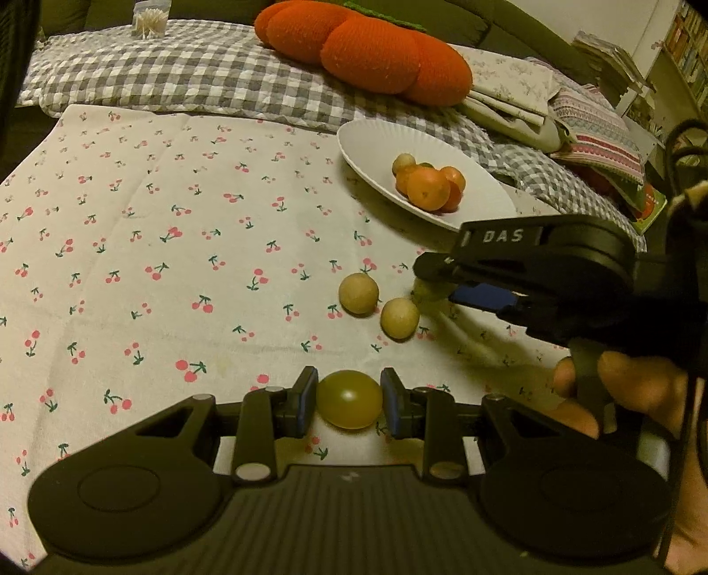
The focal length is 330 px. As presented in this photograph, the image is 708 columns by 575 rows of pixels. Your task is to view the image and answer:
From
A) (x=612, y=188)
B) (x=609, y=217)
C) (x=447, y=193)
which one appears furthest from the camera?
(x=612, y=188)

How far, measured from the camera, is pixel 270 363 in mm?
181

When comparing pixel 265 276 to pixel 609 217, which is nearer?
pixel 265 276

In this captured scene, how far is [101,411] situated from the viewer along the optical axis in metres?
0.129

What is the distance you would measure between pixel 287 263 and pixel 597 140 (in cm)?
75.7

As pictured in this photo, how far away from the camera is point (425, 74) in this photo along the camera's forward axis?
1.190 feet

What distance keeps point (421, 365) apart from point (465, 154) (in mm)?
358

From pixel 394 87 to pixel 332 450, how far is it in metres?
0.420

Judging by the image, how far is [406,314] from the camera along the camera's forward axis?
0.211 meters

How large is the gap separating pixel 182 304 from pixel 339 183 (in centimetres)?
20.0

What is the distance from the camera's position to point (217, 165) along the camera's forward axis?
27.9 cm

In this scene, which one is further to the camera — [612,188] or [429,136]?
[612,188]

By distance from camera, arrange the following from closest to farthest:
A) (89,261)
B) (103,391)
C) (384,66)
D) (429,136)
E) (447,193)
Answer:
(103,391) < (89,261) < (447,193) < (384,66) < (429,136)

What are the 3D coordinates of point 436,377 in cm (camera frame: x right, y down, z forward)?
(5.8, 5.3, 21.0)

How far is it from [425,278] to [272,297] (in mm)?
98

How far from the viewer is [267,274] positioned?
0.220 metres

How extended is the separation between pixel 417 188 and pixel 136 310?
0.252 meters

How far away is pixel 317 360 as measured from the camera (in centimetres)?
19.1

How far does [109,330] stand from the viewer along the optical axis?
15.6 centimetres

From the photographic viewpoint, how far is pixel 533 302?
0.181 m

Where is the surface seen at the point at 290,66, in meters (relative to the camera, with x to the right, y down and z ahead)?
(-0.081, -0.315, 0.363)

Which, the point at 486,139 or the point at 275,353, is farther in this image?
the point at 486,139

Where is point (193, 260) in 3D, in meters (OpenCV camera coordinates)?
(-0.107, -0.025, 0.207)
